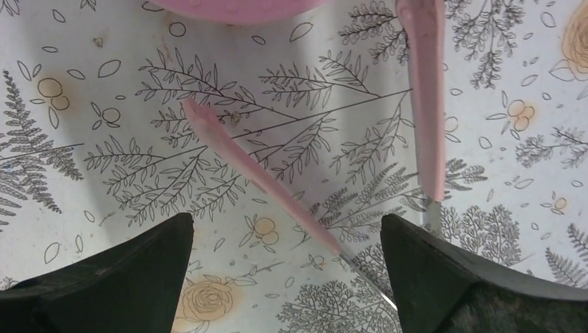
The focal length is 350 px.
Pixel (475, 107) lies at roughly 0.174 m from the camera.
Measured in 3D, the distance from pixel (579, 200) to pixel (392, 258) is 0.153 m.
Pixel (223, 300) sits 0.182 m from the camera.
